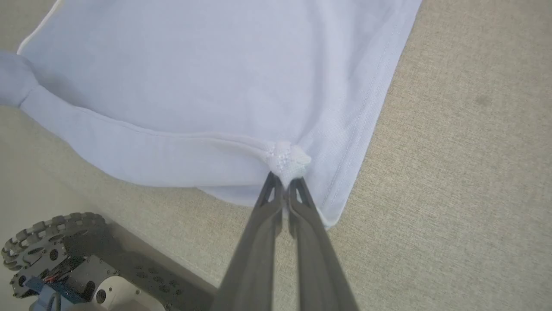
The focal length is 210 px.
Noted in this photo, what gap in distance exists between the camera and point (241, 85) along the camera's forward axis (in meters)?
0.212

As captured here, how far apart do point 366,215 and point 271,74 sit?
0.512 ft

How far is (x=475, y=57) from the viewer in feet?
0.626

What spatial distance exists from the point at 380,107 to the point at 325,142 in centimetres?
5.8

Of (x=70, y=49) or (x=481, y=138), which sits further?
(x=70, y=49)

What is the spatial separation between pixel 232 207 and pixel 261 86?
0.390 feet

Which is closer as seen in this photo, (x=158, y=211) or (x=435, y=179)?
(x=435, y=179)

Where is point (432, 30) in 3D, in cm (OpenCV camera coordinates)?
(15.2, -12.1, 20.2)

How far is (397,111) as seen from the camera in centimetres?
18.7

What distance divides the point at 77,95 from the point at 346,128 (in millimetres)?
307

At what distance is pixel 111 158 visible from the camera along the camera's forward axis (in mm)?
200

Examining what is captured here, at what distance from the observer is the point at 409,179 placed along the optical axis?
0.578 ft

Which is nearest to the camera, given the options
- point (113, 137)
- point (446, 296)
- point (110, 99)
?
point (446, 296)

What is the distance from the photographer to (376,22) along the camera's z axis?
20.9cm

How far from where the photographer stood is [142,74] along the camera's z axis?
232 mm

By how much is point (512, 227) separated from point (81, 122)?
1.298 feet

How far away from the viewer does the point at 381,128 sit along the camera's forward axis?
18.6 cm

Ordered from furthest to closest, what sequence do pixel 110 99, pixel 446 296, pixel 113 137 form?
pixel 110 99
pixel 113 137
pixel 446 296

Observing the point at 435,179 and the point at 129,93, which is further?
the point at 129,93

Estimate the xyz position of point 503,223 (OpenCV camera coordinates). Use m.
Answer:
(0.182, 0.054, 0.163)

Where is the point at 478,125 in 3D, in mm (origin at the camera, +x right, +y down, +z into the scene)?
(173, -26, 177)

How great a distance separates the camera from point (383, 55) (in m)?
0.198

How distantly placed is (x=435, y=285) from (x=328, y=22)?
25.4 centimetres
